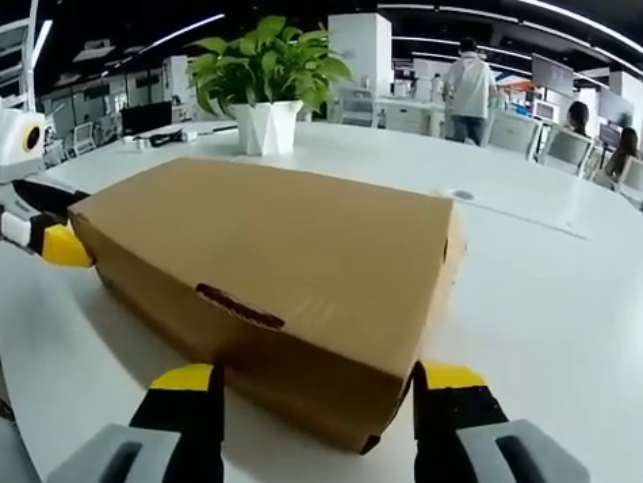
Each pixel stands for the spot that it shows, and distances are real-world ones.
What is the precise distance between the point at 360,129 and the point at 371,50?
4801 millimetres

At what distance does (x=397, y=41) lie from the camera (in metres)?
5.19

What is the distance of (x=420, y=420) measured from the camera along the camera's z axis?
0.247ft

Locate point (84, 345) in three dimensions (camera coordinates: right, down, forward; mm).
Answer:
(-203, 90, 170)

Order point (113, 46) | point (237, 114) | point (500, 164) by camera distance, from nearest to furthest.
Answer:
point (237, 114) → point (500, 164) → point (113, 46)

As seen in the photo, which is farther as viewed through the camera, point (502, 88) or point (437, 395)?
point (502, 88)

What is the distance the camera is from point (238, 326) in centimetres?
10.0

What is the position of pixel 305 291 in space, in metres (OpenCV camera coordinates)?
(-0.006, 0.019, 0.105)

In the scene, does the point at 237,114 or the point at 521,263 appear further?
the point at 237,114

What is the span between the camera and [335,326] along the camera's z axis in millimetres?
90

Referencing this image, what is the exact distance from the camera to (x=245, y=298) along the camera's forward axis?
0.337ft

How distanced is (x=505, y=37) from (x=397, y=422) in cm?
660.0

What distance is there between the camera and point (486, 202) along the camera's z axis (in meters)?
0.43

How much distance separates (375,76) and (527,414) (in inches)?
224.72

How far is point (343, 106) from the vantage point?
309.9cm

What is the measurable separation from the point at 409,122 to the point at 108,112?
6.14 metres

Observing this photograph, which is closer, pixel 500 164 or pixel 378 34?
pixel 500 164

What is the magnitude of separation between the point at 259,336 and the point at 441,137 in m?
3.25

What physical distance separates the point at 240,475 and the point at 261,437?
28mm

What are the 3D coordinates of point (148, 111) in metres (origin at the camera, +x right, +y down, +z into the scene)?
(-1.667, -1.256, 2.176)

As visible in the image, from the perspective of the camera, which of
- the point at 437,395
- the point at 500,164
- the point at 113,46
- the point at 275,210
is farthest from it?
the point at 113,46

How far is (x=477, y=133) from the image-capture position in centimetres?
216.2

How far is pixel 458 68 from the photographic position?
2.04 metres
